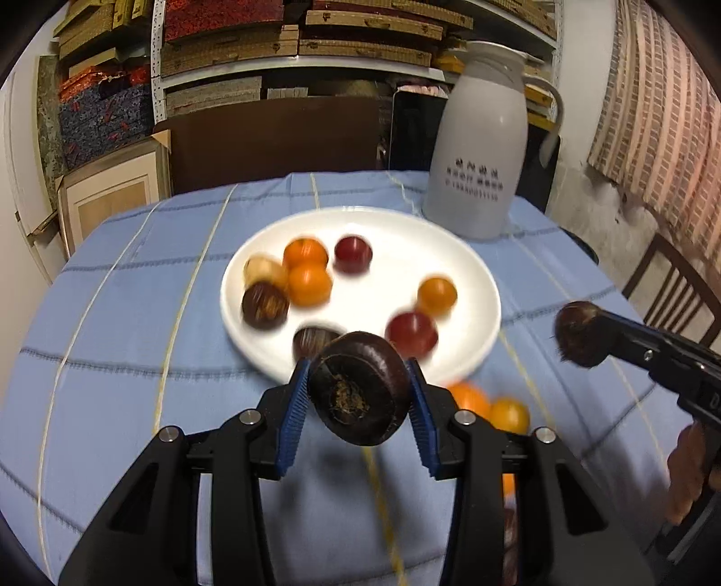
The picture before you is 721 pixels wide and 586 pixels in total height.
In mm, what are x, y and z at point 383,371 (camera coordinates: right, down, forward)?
(9, 26, 96)

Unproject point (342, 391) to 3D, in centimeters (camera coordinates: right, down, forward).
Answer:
(-0.5, 3.5, 10.0)

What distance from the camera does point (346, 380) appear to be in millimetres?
99

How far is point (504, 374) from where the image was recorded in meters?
0.21

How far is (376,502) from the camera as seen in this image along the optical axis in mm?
138

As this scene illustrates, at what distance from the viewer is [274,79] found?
0.80 m

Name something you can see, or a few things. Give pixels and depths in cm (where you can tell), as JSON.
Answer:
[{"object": "tall white thermos jug", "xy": [478, 149], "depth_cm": 29.9}, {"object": "white plate", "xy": [464, 271], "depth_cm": 28.4}, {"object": "dark chestnut", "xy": [359, 389], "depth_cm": 9.8}, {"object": "wooden chair", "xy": [667, 289]}]

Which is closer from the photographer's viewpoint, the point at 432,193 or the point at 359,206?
the point at 432,193

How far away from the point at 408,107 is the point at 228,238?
0.92 metres

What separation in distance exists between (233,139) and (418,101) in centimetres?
72.3

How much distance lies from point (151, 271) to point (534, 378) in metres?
0.44

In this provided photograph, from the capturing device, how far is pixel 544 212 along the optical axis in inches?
50.16

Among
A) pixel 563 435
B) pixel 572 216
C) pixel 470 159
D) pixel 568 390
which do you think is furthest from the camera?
pixel 572 216

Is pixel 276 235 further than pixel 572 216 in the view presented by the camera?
No

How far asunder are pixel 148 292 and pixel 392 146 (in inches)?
41.00

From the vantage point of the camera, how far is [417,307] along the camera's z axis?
0.813 ft

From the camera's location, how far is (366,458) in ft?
0.53

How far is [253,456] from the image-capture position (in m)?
0.06
